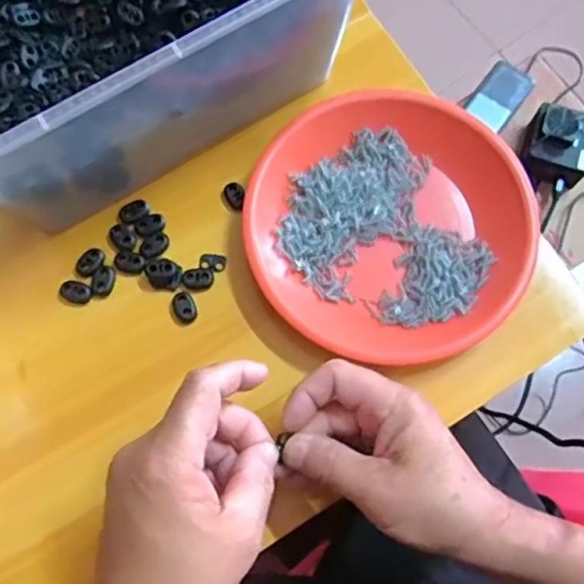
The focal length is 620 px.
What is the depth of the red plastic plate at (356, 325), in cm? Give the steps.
Opposite edges: (242, 230), (540, 230)
Actual span ≈ 20.6 cm
Span in pixels = 540 - 242 = 298 px
Distance = focal length · actual span / span in pixels = 620 · 20.6 / 298 = 42.9 cm
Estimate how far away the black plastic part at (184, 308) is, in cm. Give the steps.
Opposite edges: (184, 291), (184, 325)
Actual span ≈ 2.3 cm
Span in pixels = 325 - 291 = 34 px
Distance = focal length · actual span / span in pixels = 620 · 2.3 / 34 = 41.9 cm
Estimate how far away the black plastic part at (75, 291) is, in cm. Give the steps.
Opposite edges: (58, 292), (92, 292)
Actual span ≈ 2.3 cm
Span in pixels = 92 - 58 = 34 px
Distance = focal length · actual span / span in pixels = 620 · 2.3 / 34 = 41.9 cm
